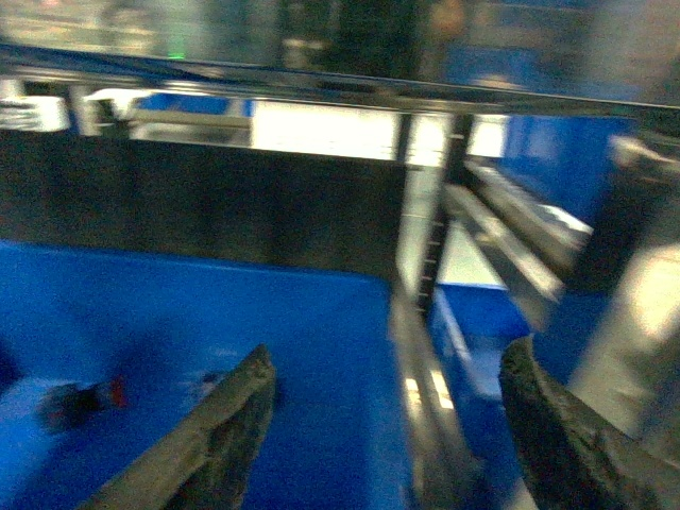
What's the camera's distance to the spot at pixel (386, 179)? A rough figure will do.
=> 41 cm
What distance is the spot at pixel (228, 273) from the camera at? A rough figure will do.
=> 43 cm
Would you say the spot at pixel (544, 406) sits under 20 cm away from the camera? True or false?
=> true
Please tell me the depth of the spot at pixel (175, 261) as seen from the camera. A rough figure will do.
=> 43 cm
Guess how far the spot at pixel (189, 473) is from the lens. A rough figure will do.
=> 6 cm
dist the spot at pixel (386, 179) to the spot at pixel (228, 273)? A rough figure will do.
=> 18 cm
